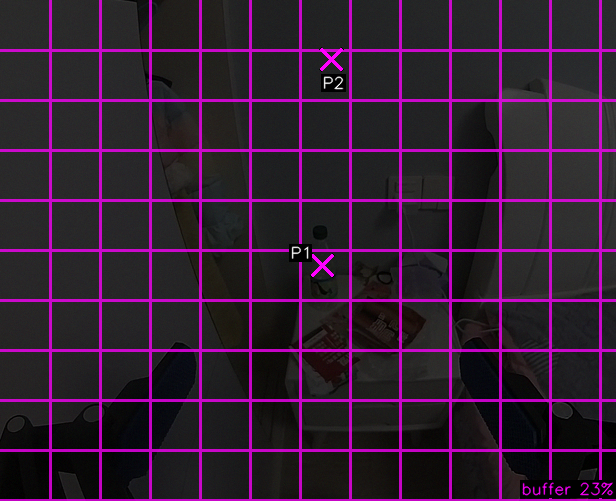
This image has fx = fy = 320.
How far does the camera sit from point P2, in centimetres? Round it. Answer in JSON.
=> {"value_cm": 61}
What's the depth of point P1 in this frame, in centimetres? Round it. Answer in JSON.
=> {"value_cm": 73}
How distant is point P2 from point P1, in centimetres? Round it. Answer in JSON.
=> {"value_cm": 46}
